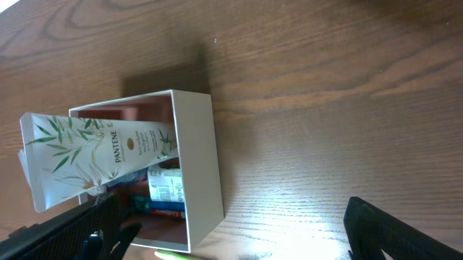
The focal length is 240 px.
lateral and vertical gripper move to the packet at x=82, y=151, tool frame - 0.132 metres to the left and 0.034 metres down
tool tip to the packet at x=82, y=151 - 0.175 metres
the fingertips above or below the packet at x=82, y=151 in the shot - below
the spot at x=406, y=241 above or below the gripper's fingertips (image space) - below
